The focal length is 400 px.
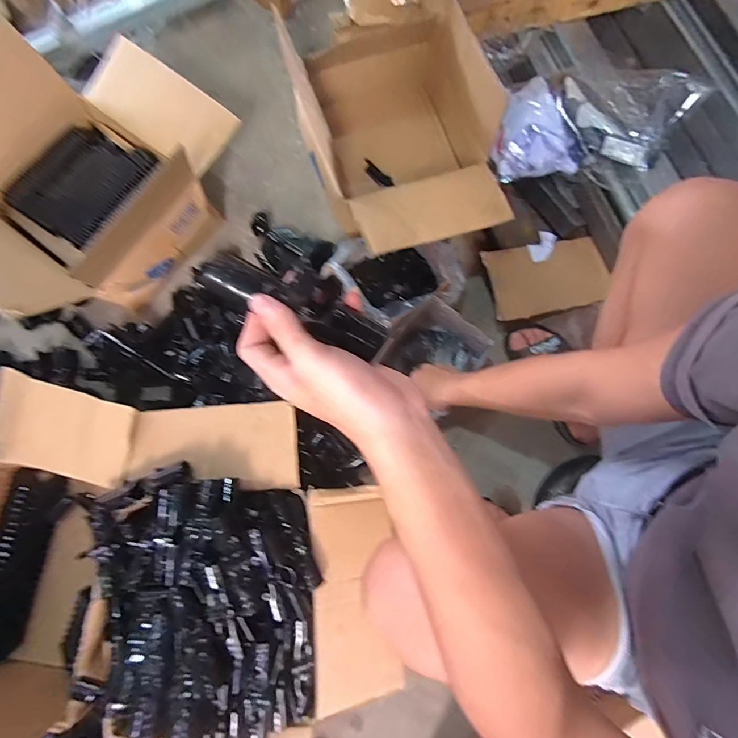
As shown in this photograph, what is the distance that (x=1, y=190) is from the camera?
0.75m

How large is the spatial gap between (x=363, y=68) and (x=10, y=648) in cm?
125.7

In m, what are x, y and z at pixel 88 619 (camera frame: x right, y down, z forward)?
(-0.409, 0.365, 0.581)

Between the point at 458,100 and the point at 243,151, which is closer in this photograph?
the point at 458,100

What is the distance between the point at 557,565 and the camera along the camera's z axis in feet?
1.32

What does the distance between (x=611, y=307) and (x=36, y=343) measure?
3.335 ft

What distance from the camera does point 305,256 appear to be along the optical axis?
2.683 feet

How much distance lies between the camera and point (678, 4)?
2.867ft

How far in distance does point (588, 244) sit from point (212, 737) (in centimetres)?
102.8

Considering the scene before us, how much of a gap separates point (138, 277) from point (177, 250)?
0.09 meters

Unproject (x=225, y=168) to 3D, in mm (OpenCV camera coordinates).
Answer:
(-324, -451, 896)

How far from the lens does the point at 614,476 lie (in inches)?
20.28

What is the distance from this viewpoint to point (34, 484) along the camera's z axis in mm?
725

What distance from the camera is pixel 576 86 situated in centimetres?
76.8

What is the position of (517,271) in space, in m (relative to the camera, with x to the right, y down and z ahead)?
(0.291, -0.191, 0.781)

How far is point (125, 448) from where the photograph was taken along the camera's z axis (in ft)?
2.00

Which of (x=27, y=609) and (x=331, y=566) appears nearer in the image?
(x=331, y=566)

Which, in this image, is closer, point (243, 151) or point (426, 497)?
point (426, 497)

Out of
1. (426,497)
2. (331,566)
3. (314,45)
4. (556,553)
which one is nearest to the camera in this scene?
(426,497)

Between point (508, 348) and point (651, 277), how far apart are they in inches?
13.81

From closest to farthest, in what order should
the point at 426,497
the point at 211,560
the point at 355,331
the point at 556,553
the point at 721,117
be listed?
the point at 426,497 → the point at 355,331 → the point at 556,553 → the point at 211,560 → the point at 721,117

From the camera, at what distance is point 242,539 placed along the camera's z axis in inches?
20.96

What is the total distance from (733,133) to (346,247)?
0.83 m
